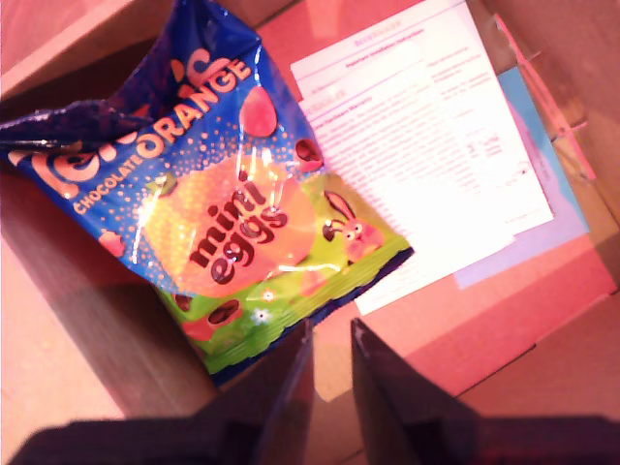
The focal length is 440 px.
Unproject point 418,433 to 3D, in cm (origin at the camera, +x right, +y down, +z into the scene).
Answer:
(1.6, 3.1, 6.9)

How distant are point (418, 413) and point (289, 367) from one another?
0.032 m

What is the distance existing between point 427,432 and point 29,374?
0.452 ft

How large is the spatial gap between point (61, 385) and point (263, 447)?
0.103 metres

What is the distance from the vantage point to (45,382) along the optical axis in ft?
0.474

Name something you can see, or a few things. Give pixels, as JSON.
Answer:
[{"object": "white printed sheet", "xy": [426, 145]}]

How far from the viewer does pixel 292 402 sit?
0.315ft

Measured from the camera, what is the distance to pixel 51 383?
0.144 meters

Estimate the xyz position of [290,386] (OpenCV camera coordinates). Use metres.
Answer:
(-0.006, 0.032, 0.093)

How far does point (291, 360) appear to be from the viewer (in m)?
0.103

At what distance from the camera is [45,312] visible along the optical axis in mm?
137

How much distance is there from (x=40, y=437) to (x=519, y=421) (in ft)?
0.202

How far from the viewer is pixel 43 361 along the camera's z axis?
5.61 inches

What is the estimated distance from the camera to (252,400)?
85 mm

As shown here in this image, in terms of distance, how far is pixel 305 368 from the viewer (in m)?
0.111
